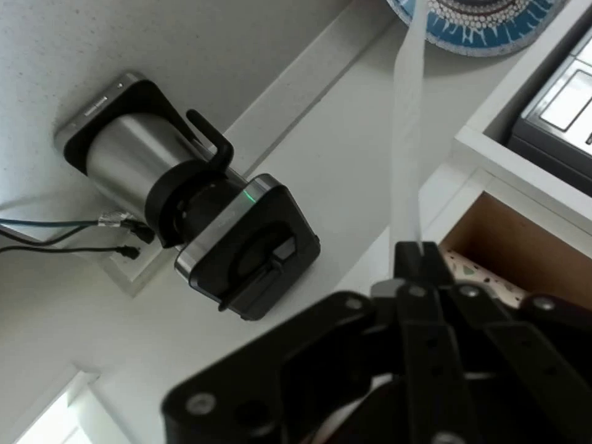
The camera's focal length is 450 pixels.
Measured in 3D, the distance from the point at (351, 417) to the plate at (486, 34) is 953 mm.
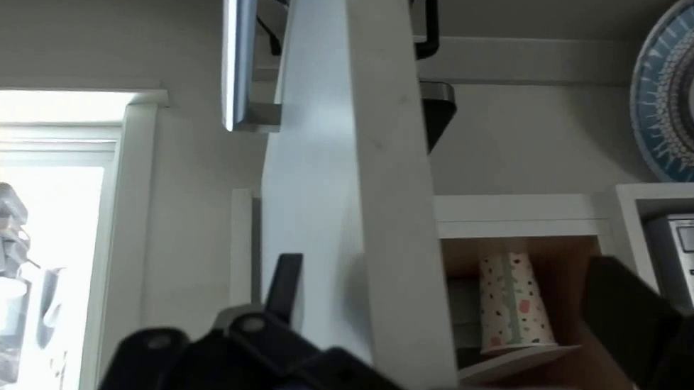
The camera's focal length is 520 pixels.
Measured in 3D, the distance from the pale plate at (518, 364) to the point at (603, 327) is 509 mm.
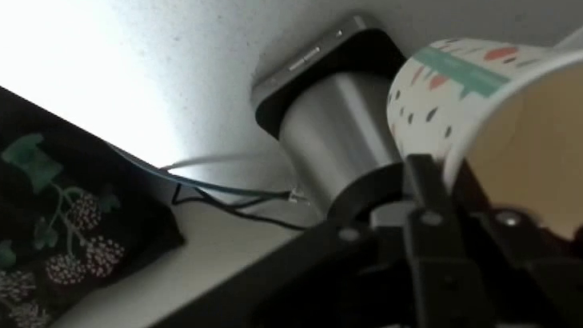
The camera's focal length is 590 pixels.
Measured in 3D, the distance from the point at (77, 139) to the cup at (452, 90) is 949 mm.
